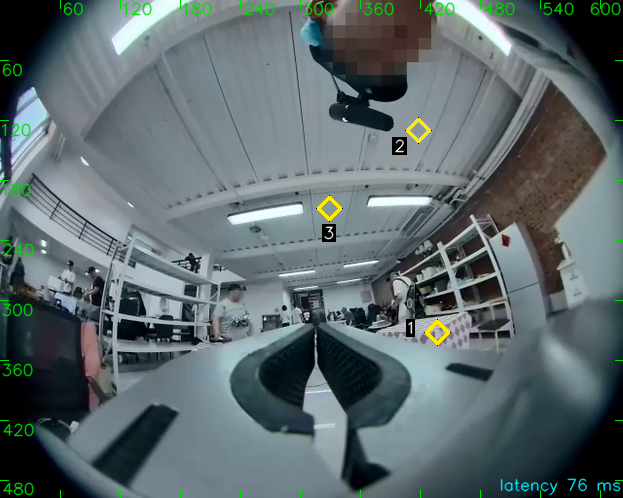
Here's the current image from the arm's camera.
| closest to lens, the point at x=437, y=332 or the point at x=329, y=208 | the point at x=437, y=332 |
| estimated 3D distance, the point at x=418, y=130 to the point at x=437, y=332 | 2.30 meters |
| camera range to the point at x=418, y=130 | 1.36 meters |
